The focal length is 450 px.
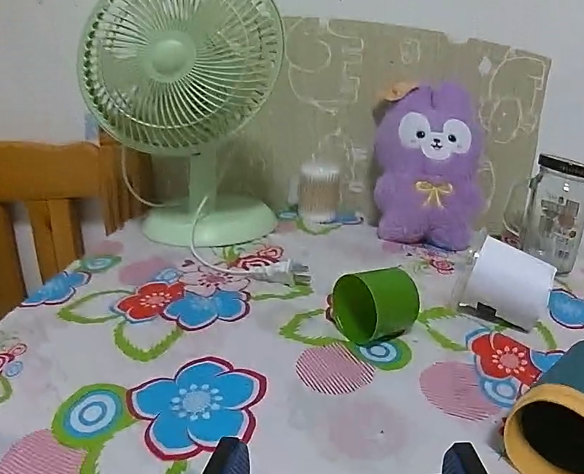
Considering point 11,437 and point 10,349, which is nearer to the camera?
point 11,437

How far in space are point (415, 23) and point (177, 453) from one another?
58.7 centimetres

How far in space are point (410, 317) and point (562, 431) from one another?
0.468 ft

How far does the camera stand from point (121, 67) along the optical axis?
417 mm

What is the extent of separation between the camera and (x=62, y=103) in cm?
65.4

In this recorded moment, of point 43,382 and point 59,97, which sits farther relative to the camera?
point 59,97

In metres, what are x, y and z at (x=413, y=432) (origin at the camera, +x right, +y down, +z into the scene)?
(0.069, 0.111, 0.231)

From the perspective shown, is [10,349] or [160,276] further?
[160,276]

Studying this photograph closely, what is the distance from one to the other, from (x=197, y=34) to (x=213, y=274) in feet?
0.795

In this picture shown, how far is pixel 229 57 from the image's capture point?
0.421 m

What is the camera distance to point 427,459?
211 mm

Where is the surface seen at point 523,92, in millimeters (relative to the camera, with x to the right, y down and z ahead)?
(317, -224, 560)

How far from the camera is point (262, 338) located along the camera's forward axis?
32.6cm

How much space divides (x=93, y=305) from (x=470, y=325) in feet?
1.084

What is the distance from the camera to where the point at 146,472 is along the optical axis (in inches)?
7.87

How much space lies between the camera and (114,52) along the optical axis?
41.6 cm

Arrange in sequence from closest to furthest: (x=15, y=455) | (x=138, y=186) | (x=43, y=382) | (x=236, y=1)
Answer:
(x=15, y=455) < (x=43, y=382) < (x=236, y=1) < (x=138, y=186)

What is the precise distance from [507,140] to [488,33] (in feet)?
0.525

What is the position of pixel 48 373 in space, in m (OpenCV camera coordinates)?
(-0.176, 0.087, 0.275)

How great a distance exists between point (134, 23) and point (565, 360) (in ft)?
1.556

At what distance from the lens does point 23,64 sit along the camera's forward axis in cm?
63.8

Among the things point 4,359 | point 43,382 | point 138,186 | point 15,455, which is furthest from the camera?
point 138,186

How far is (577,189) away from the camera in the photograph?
455 millimetres
